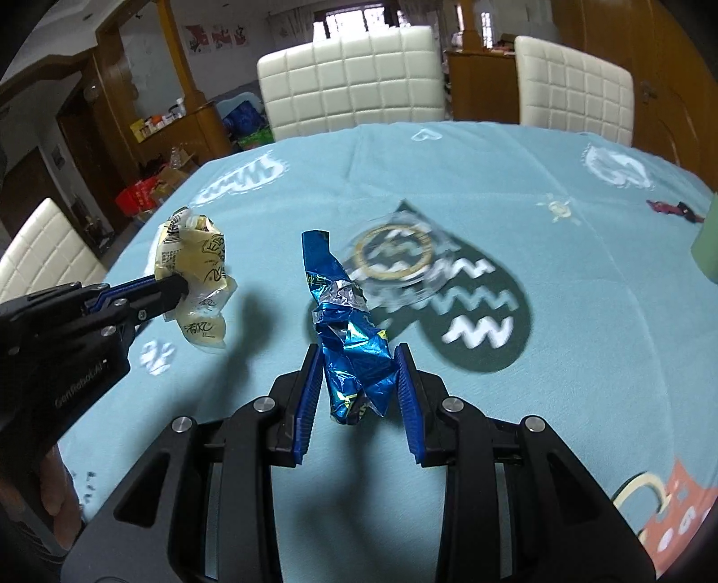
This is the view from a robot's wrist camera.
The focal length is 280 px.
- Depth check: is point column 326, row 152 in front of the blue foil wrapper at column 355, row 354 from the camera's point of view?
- no
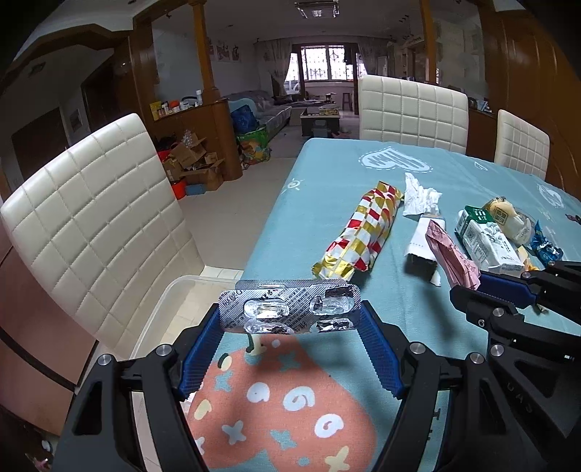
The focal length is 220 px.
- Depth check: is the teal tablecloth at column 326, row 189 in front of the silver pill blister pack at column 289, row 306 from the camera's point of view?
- no
